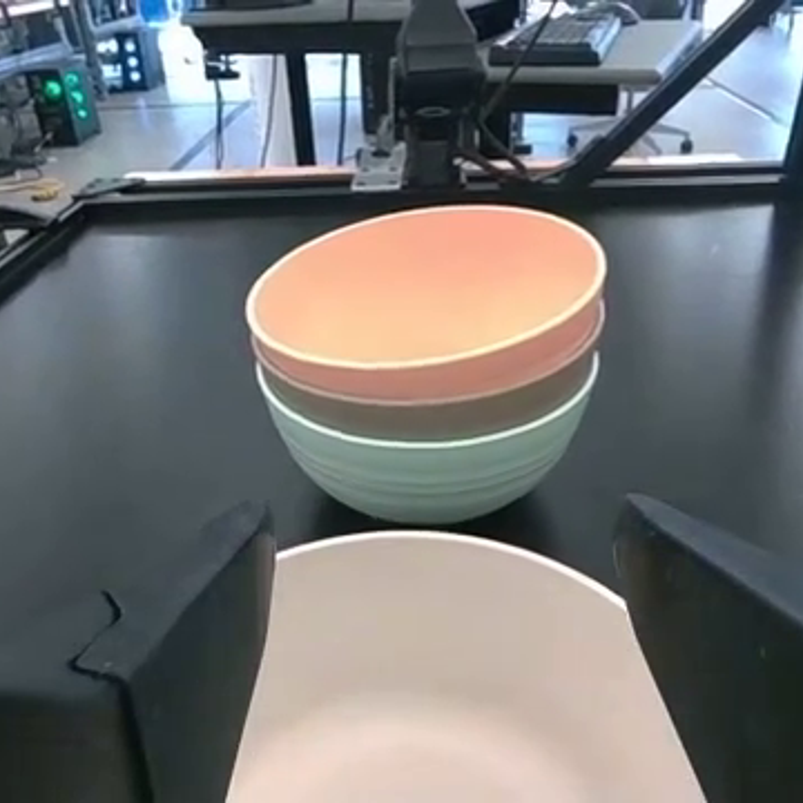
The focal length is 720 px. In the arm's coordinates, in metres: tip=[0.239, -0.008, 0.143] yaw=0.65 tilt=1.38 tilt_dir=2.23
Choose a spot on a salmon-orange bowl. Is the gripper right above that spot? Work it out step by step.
Salmon-orange bowl: pixel (424, 308)
Where the gripper would land: below the image
Offset right in the image: about 0.007 m
Offset up in the image: about 0.249 m
Image right, in the arm's axes = (cos(yaw), sin(yaw)) = (cos(0.65), sin(0.65)) = (0.796, 0.605)
Image up, in the arm's axes = (-sin(yaw), cos(yaw)) = (-0.605, 0.796)
Move = offset right * image right + offset up * image up = 0.007 * (0.796, 0.605) + 0.249 * (-0.605, 0.796) = (-0.145, 0.202) m
Goal = tip + move = (0.239, -0.008) + (-0.145, 0.202) = (0.094, 0.194) m
Length of the move = sqrt((-0.145)^2 + 0.202^2) = 0.249 m
Lined up (within 0.02 m)? 0.249 >= 0.02, so no
